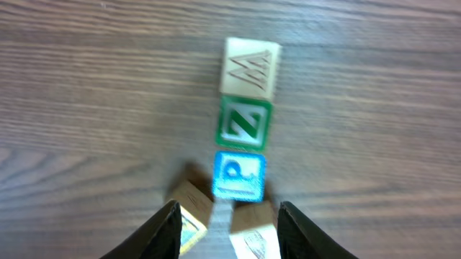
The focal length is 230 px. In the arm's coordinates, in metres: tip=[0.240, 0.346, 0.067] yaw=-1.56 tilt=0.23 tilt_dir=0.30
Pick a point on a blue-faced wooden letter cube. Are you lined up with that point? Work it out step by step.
Blue-faced wooden letter cube: pixel (239, 166)
Going straight down, the gripper lands at: (233, 171)
Offset right in the image ≈ 0.004 m
Offset up in the image ≈ 0.003 m
Image right, in the arm's axes = (cos(yaw), sin(yaw)) = (cos(-1.56), sin(-1.56)) = (0.011, -1.000)
Image up, in the arm's axes = (-sin(yaw), cos(yaw)) = (1.000, 0.011)
Move = offset right × image right + offset up × image up = 0.004 × (0.011, -1.000) + 0.003 × (1.000, 0.011) = (0.003, -0.004) m
Target = tip + move = (0.240, 0.346) + (0.003, -0.004) = (0.243, 0.342) m
Distance to move = √(0.003² + (-0.004)²) = 0.005 m
Lined up (within 0.02 m)? 0.005 < 0.02, so yes
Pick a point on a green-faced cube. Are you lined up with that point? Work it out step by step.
Green-faced cube: pixel (245, 112)
Going straight down, the gripper lands at: (233, 171)
Offset right in the image ≈ 0.006 m
Offset up in the image ≈ 0.035 m
Image right, in the arm's axes = (cos(yaw), sin(yaw)) = (cos(-1.56), sin(-1.56)) = (0.011, -1.000)
Image up, in the arm's axes = (-sin(yaw), cos(yaw)) = (1.000, 0.011)
Move = offset right × image right + offset up × image up = 0.006 × (0.011, -1.000) + 0.035 × (1.000, 0.011) = (0.035, -0.006) m
Target = tip + move = (0.240, 0.346) + (0.035, -0.006) = (0.275, 0.340) m
Distance to move = √(0.035² + (-0.006)²) = 0.036 m
Lined up (within 0.02 m)? 0.036 ≥ 0.02, so no
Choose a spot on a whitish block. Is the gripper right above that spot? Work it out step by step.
Whitish block: pixel (252, 55)
Going straight down, the gripper lands at: (233, 171)
Offset right in the image ≈ 0.010 m
Offset up in the image ≈ 0.066 m
Image right, in the arm's axes = (cos(yaw), sin(yaw)) = (cos(-1.56), sin(-1.56)) = (0.011, -1.000)
Image up, in the arm's axes = (-sin(yaw), cos(yaw)) = (1.000, 0.011)
Move = offset right × image right + offset up × image up = 0.010 × (0.011, -1.000) + 0.066 × (1.000, 0.011) = (0.066, -0.009) m
Target = tip + move = (0.240, 0.346) + (0.066, -0.009) = (0.306, 0.337) m
Distance to move = √(0.066² + (-0.009)²) = 0.067 m
Lined up (within 0.02 m)? 0.067 ≥ 0.02, so no
